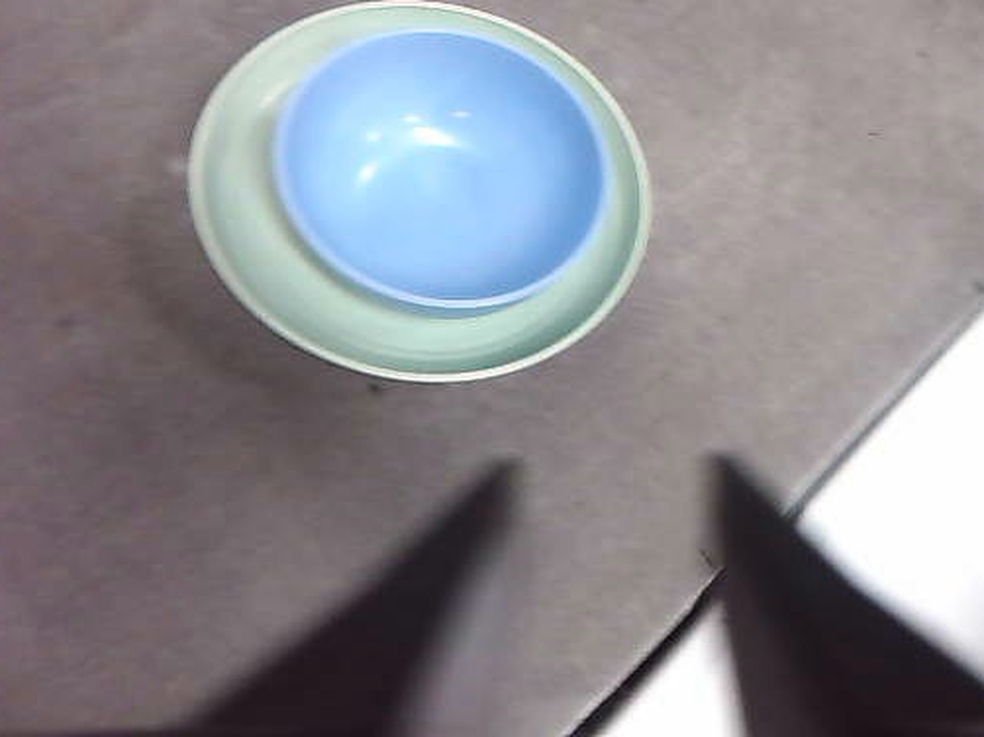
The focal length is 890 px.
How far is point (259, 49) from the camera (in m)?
0.41
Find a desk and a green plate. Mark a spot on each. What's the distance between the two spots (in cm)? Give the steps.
Desk: pixel (855, 93), depth ≈ 52.2 cm
Green plate: pixel (238, 218), depth ≈ 38.1 cm
Gap in the image plane ≈ 31.2 cm
Depth gap = 52.2 - 38.1 = 14.1 cm
Distance = sqrt(gap in the image plane^2 + depth gap^2) = sqrt(31.2^2 + 14.1^2) = 34.2 cm
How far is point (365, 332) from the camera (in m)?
0.37
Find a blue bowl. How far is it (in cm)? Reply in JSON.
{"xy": [440, 163], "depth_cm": 42.5}
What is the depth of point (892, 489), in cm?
41.1
